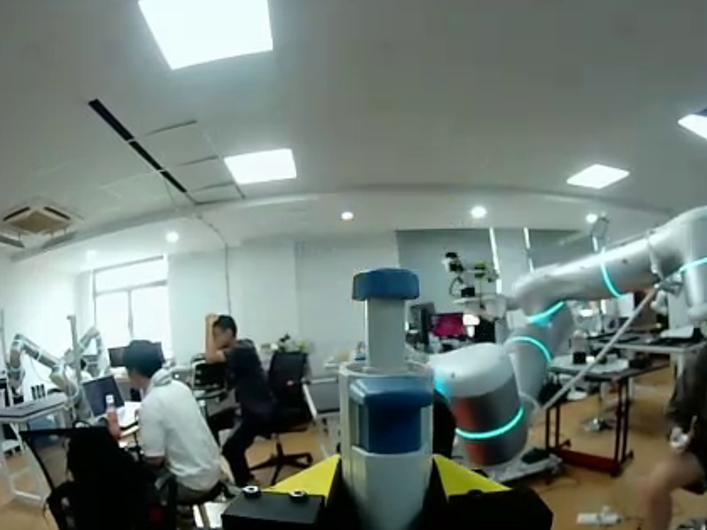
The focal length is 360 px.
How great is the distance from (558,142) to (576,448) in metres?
2.72

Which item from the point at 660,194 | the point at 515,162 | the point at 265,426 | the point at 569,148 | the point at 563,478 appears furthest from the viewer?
the point at 660,194

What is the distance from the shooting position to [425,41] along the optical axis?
170.9 centimetres

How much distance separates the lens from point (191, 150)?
259.9cm

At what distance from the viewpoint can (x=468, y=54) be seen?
1.80m

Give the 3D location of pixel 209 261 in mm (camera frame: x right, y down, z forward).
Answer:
(-2185, -111, 5147)

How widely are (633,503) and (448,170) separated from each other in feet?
11.12

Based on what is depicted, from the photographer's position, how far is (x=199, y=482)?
4.619ft

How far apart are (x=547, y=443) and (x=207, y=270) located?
4887mm

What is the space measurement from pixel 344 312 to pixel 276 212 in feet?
5.96

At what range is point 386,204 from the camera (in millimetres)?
4336

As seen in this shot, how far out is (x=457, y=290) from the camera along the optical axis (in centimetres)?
239.2

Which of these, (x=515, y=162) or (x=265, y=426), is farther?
(x=515, y=162)

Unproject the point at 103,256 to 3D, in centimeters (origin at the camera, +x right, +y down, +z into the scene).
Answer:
(-373.3, -29.8, 440.6)

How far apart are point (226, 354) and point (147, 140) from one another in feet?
5.61

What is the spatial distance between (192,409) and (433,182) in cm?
337.3

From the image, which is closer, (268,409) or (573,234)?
(268,409)

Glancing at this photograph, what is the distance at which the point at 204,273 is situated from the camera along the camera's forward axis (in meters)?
5.11

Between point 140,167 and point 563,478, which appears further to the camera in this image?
point 140,167

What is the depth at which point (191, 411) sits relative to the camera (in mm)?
1559

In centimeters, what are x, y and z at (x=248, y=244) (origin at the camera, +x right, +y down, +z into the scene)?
(-158.3, -33.7, 524.7)

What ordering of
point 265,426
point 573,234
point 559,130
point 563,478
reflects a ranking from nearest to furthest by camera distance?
point 563,478 → point 265,426 → point 559,130 → point 573,234

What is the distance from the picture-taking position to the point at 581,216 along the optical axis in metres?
4.99
